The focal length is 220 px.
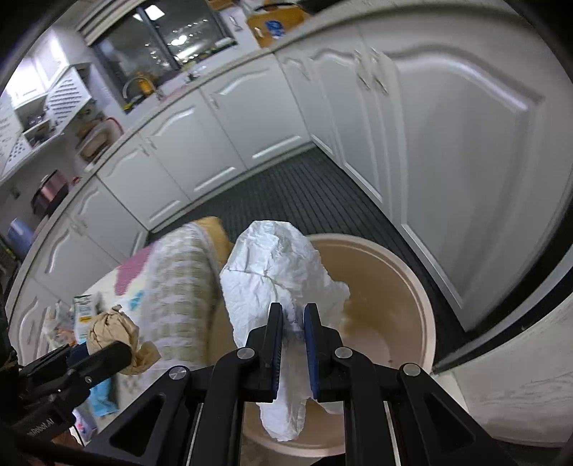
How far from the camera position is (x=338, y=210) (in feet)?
3.026

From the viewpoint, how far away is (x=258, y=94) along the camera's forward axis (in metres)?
1.013

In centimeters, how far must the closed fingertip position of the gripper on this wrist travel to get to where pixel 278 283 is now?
2.1

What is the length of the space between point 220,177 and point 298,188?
570mm

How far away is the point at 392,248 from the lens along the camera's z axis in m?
0.712

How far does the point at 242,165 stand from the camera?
1.331 metres

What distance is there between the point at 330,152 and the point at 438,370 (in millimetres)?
1034

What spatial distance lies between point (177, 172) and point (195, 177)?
0.129 metres

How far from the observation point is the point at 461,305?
16.84 inches

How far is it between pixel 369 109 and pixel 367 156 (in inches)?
8.01

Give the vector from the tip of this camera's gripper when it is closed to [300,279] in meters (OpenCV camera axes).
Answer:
(0.006, -0.021, 0.011)

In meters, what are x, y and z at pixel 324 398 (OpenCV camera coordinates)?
(0.012, 0.049, 0.063)

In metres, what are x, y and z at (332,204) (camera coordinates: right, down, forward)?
(0.200, -0.227, 0.964)

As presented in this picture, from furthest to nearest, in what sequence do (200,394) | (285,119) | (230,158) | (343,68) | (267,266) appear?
(230,158) → (285,119) → (343,68) → (267,266) → (200,394)

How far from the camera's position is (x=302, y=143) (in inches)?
51.52

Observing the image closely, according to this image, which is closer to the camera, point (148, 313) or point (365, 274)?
point (148, 313)

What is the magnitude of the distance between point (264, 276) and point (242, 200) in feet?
3.964

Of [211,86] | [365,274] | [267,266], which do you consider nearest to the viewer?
[267,266]

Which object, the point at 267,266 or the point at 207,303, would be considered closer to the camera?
the point at 267,266

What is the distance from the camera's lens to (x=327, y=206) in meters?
0.966

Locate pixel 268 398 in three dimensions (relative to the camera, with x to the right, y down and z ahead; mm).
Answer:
(-7, 48, 62)

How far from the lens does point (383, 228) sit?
775 millimetres

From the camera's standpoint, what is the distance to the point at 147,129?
0.958 metres

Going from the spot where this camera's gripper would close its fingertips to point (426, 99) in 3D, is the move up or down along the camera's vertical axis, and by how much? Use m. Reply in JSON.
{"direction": "up", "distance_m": 0.300}

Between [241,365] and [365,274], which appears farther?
[365,274]

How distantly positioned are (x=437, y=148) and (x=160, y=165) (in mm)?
1433

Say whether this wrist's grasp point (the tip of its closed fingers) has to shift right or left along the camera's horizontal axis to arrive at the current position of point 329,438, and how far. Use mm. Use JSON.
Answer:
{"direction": "right", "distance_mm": 43}
